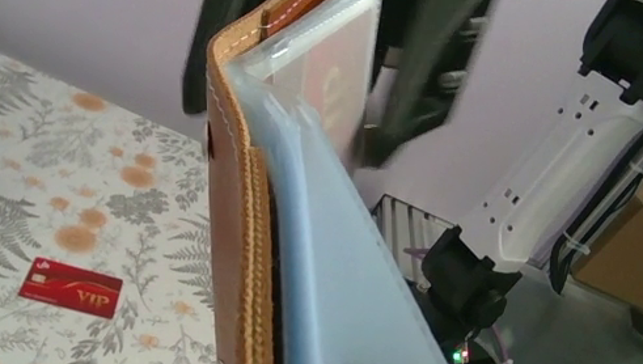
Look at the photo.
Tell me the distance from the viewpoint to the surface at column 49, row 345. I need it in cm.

44.8 cm

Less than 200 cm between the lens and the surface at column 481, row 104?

yes

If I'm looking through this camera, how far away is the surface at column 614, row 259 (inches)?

36.7 in

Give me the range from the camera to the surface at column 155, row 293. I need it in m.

0.546 m

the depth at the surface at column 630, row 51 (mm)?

469 mm

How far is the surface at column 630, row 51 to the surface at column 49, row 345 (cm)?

52.6 cm

